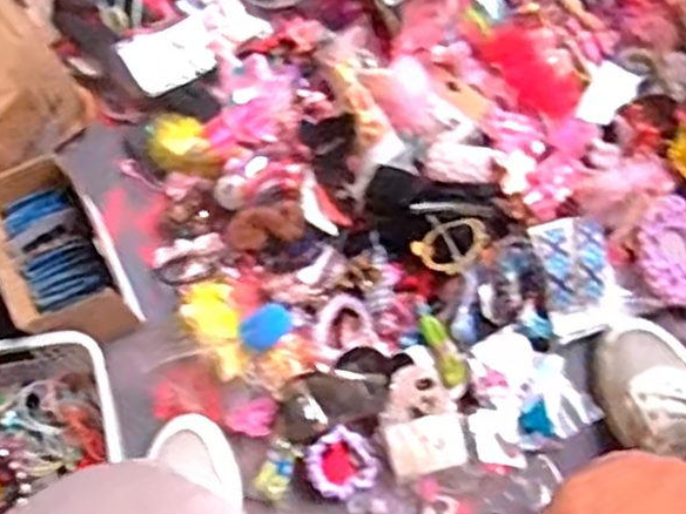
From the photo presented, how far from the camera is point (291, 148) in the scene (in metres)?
0.82

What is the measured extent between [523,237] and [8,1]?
484 millimetres

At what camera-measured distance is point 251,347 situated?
0.79 metres

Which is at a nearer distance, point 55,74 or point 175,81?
point 55,74

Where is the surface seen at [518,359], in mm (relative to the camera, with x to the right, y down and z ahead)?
(161, 94, 778)

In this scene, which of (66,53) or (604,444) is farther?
(66,53)

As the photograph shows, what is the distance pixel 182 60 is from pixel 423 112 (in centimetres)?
26.7

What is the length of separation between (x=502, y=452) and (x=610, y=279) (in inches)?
7.33

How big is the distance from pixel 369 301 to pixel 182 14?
1.204 ft

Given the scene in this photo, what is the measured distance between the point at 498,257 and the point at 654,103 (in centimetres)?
24.8

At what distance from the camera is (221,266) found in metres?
0.81

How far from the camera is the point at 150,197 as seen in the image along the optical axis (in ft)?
2.81

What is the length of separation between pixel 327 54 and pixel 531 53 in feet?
0.68

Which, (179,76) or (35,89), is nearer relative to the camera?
(35,89)

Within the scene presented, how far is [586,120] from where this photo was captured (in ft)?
2.67

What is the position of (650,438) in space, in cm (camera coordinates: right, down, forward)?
(25.7, 15.2, 71.4)

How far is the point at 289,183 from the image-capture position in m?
0.80

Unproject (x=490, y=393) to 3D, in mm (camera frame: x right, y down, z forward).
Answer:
(133, 124, 768)

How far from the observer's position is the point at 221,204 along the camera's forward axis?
0.85 meters

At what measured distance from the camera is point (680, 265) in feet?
2.56

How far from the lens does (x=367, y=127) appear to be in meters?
0.77
